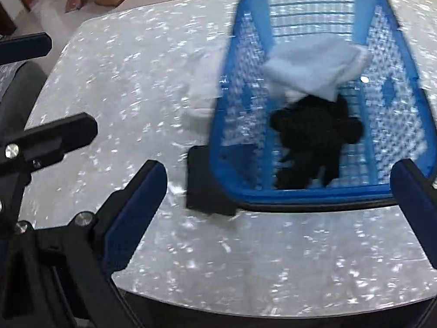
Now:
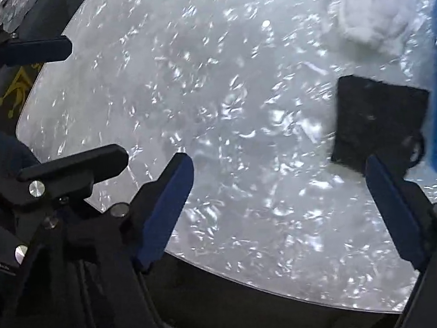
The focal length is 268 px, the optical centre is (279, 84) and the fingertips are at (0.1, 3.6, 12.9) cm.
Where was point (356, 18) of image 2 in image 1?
[198, 101]
